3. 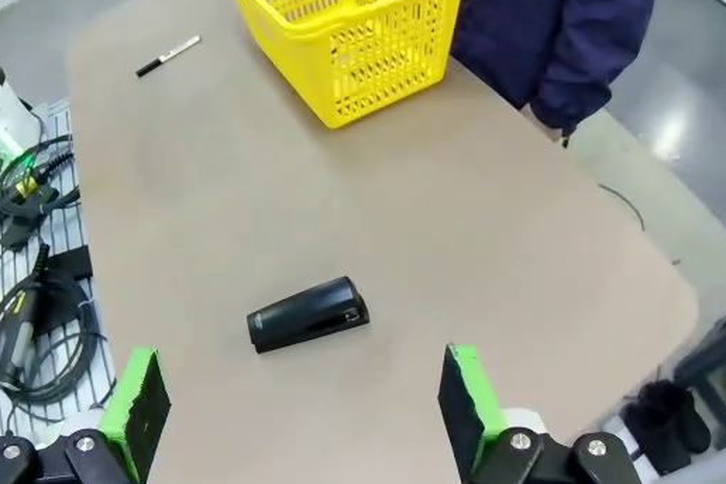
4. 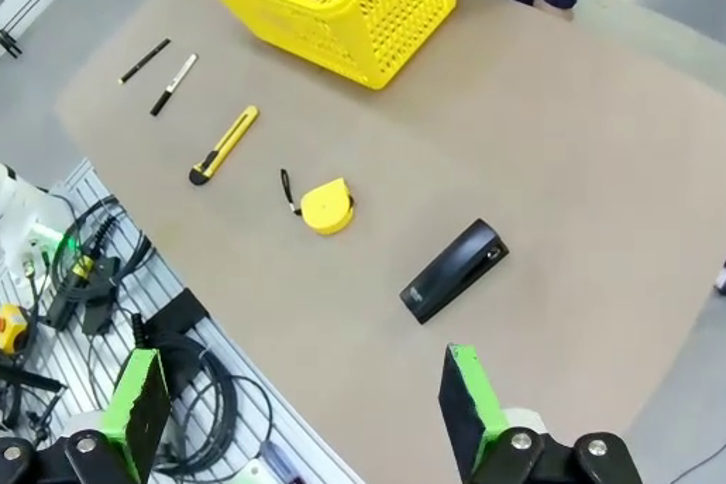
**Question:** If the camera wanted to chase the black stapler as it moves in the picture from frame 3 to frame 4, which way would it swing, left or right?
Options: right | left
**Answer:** right

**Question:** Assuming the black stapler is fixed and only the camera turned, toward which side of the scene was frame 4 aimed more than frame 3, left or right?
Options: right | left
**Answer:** left

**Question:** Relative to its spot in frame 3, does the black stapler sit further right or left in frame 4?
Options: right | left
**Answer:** right

